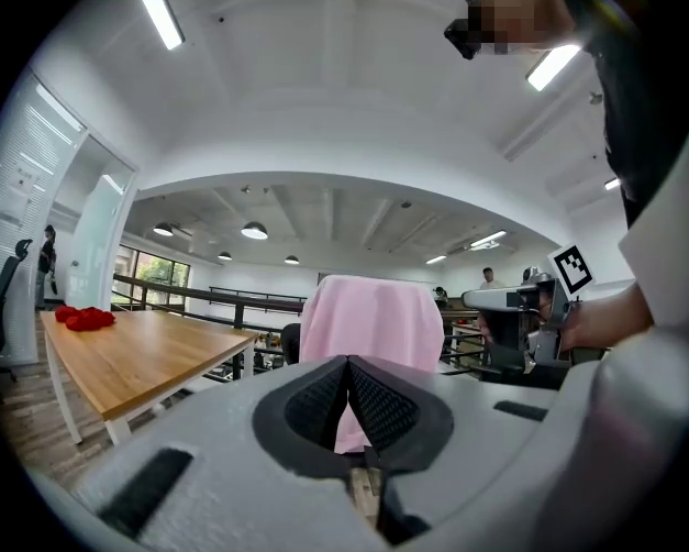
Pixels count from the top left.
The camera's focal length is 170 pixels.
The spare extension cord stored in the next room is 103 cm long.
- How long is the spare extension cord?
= 103 cm
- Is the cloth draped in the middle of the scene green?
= No, it is pink.
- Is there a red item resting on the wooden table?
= Yes, there is.
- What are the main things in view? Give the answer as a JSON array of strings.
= ["wooden table", "red bundle", "pink cloth", "black railing", "ceiling lights", "glass door", "gripper", "black-and-white square tag", "people"]
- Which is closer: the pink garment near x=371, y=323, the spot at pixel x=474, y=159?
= pink garment near x=371, y=323
